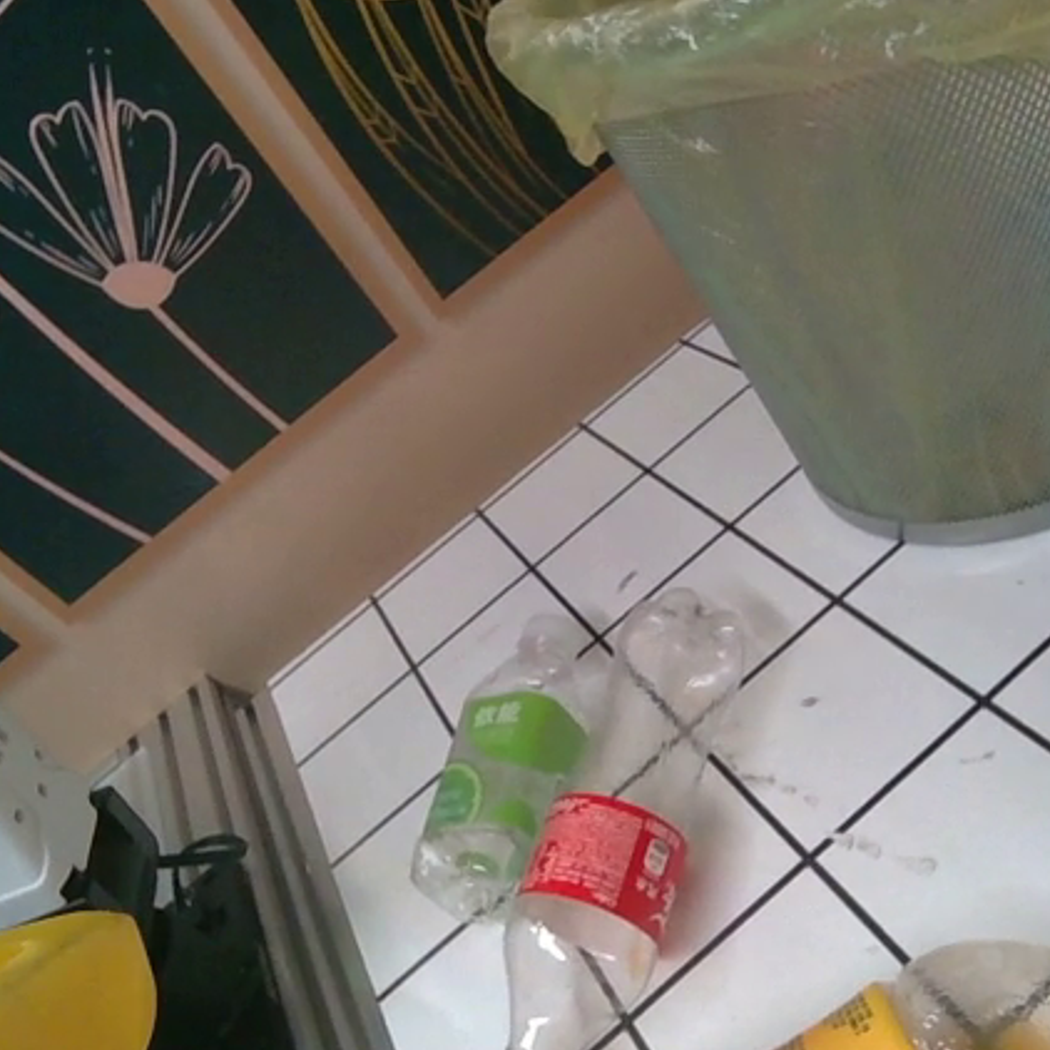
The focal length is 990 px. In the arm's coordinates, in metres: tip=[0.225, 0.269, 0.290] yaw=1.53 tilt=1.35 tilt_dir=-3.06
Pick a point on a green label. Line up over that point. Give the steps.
Green label: at (523, 730)
Going straight down, the gripper lands: below the picture
Offset right in the picture ≈ -0.160 m
Offset up in the picture ≈ 0.264 m
Picture right, in the arm's axes = (cos(yaw), sin(yaw)) = (cos(1.53), sin(1.53)) = (0.041, 0.999)
Picture up, in the arm's axes = (-sin(yaw), cos(yaw)) = (-0.999, 0.041)
Move = offset right × picture right + offset up × picture up = -0.160 × (0.041, 0.999) + 0.264 × (-0.999, 0.041) = (-0.270, -0.149) m
New position = tip + move = (0.225, 0.269) + (-0.270, -0.149) = (-0.045, 0.120) m
Distance to move = √((-0.270)² + (-0.149)²) = 0.308 m
Already lined up (within 0.02 m)? 0.308 ≥ 0.02, so no
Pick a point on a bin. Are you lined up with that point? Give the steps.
Bin: at (939, 225)
Going straight down, the gripper lands: below the picture
Offset right in the picture ≈ 0.085 m
Offset up in the picture ≈ 0.305 m
Picture right, in the arm's axes = (cos(yaw), sin(yaw)) = (cos(1.53), sin(1.53)) = (0.041, 0.999)
Picture up, in the arm's axes = (-sin(yaw), cos(yaw)) = (-0.999, 0.041)
Move = offset right × picture right + offset up × picture up = 0.085 × (0.041, 0.999) + 0.305 × (-0.999, 0.041) = (-0.301, 0.097) m
New position = tip + move = (0.225, 0.269) + (-0.301, 0.097) = (-0.076, 0.366) m
Distance to move = √((-0.301)² + 0.097²) = 0.316 m
Lined up (within 0.02 m)? 0.316 ≥ 0.02, so no
